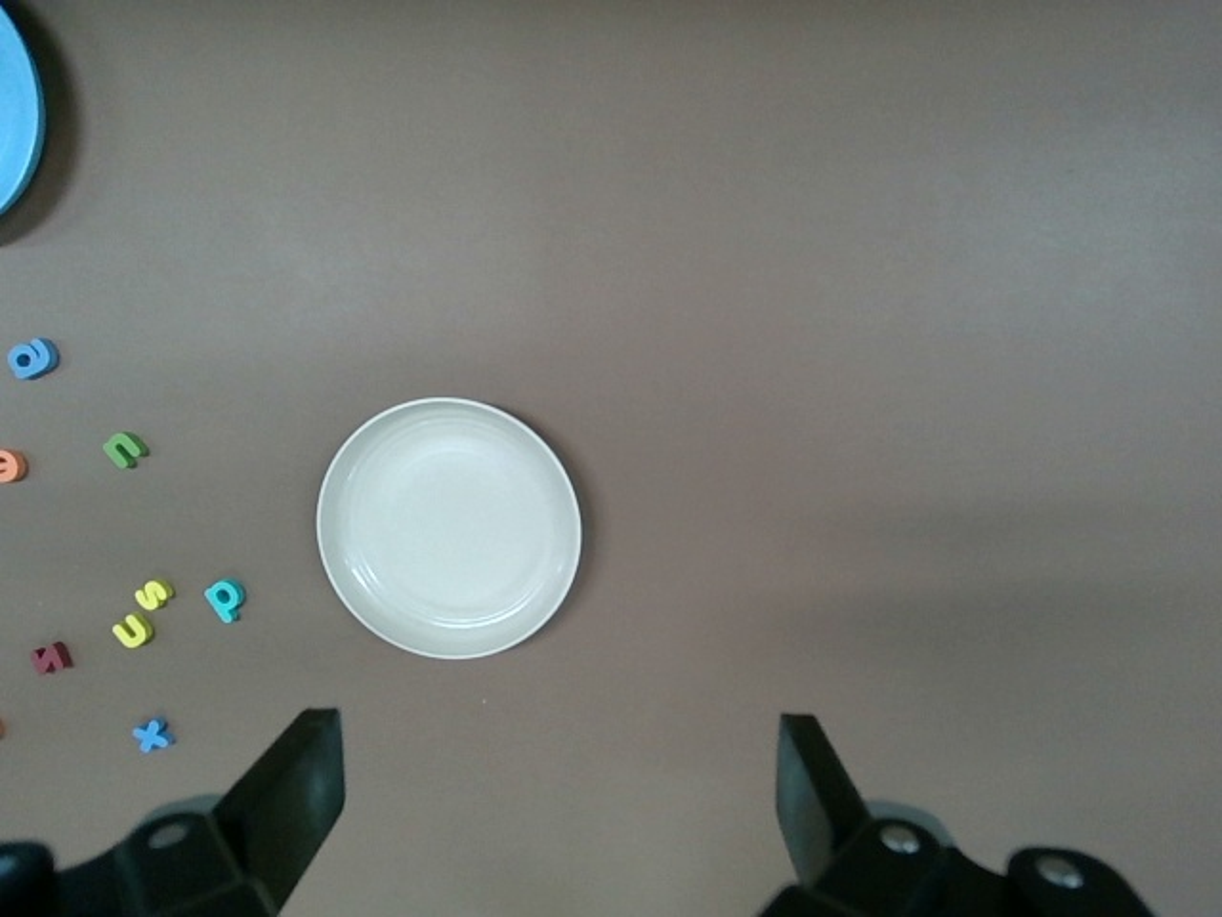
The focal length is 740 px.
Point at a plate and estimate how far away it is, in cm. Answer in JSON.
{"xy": [447, 505], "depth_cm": 56.4}
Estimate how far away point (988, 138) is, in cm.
51.4
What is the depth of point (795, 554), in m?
0.561
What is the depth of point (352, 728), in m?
0.601
